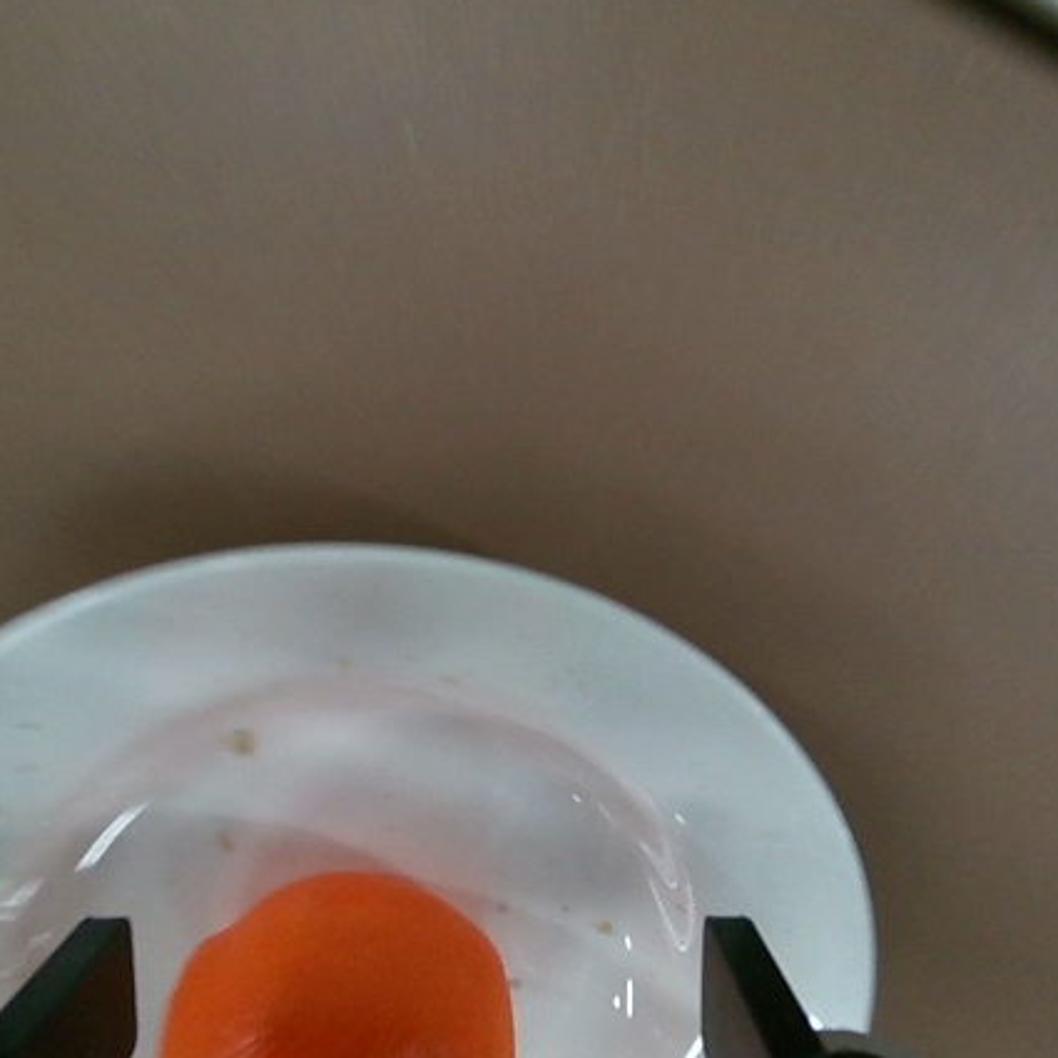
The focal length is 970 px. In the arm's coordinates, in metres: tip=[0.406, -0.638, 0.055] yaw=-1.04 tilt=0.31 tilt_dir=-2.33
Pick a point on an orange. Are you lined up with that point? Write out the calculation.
Orange: at (337, 1024)
Going straight down, the gripper lands at: (411, 768)
Offset right in the picture ≈ -0.016 m
Offset up in the picture ≈ -0.023 m
Picture right, in the arm's axes = (cos(yaw), sin(yaw)) = (cos(-1.04), sin(-1.04)) = (0.506, -0.862)
Picture up, in the arm's axes = (-sin(yaw), cos(yaw)) = (0.862, 0.506)
Move = offset right · picture right + offset up · picture up = -0.016 · (0.506, -0.862) + (-0.023) · (0.862, 0.506) = (-0.028, 0.002) m
Goal = tip + move = (0.406, -0.638) + (-0.028, 0.002) = (0.378, -0.636) m
Distance to move = √((-0.028)² + 0.002²) = 0.028 m
Lined up (within 0.02 m)? 0.028 ≥ 0.02, so no
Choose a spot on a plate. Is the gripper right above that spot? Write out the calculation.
Plate: at (200, 735)
Going straight down, the gripper lands at: (411, 768)
Offset right in the picture ≈ -0.044 m
Offset up in the picture ≈ 0.012 m
Picture right, in the arm's axes = (cos(yaw), sin(yaw)) = (cos(-1.04), sin(-1.04)) = (0.506, -0.862)
Picture up, in the arm's axes = (-sin(yaw), cos(yaw)) = (0.862, 0.506)
Move = offset right · picture right + offset up · picture up = -0.044 · (0.506, -0.862) + 0.012 · (0.862, 0.506) = (-0.012, 0.044) m
Goal = tip + move = (0.406, -0.638) + (-0.012, 0.044) = (0.394, -0.594) m
Distance to move = √((-0.012)² + 0.044²) = 0.046 m
Lined up (within 0.02 m)? 0.046 ≥ 0.02, so no
